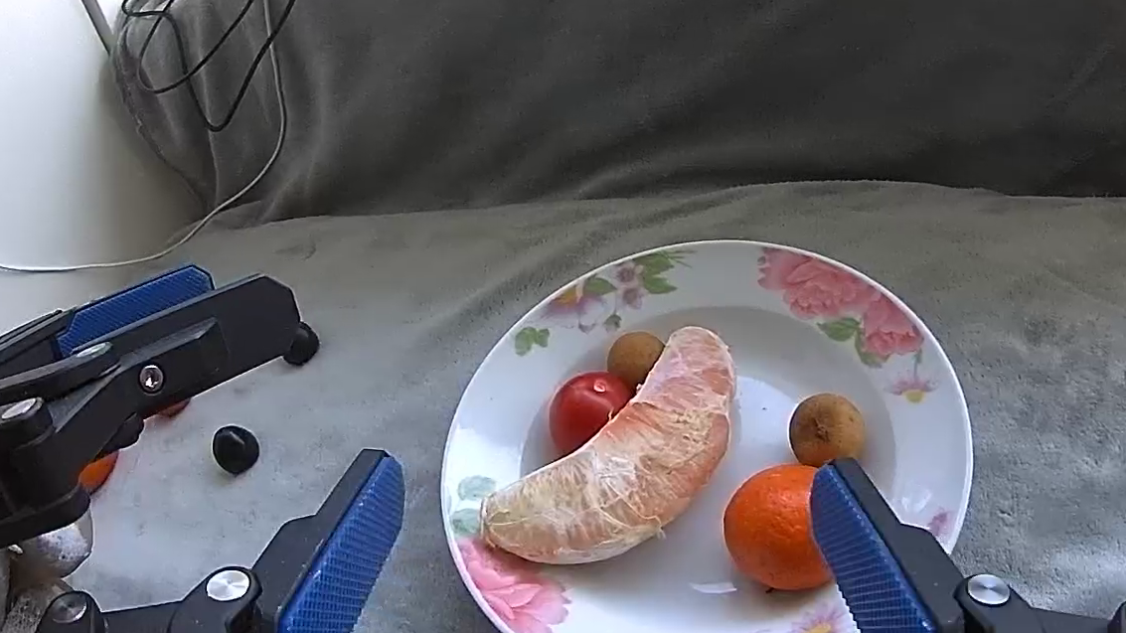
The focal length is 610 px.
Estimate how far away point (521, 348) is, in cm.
24.5
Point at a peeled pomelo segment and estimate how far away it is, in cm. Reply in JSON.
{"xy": [639, 472], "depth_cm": 18.8}
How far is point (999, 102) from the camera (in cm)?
26.6
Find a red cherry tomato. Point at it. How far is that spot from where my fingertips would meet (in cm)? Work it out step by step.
Where the fingertips would meet: pixel (606, 468), depth ≈ 12.9 cm
Red cherry tomato: pixel (578, 409), depth ≈ 21.2 cm
Forward = object depth - fingertip depth = 21.2 - 12.9 = 8.3 cm
Right of the fingertips ≈ -0.9 cm
Down from the fingertips ≈ 0.2 cm
Distance = √(forward² + right² + down²) = √(8.3² + (-0.9)² + 0.2²) = 8.4 cm
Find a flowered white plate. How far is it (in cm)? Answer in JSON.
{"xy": [656, 625], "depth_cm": 16.7}
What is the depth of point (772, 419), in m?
0.222
